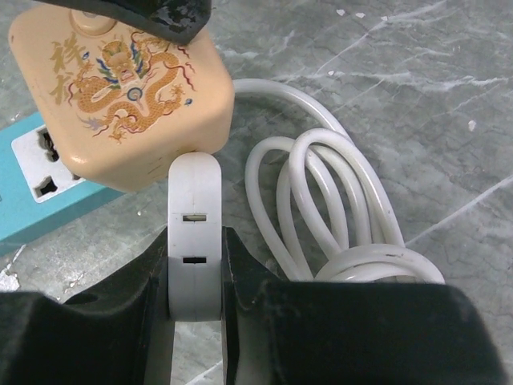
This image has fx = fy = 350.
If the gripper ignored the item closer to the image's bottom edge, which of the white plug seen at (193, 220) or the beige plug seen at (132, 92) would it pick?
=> the beige plug
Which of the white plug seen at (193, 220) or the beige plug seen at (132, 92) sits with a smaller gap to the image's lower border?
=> the white plug
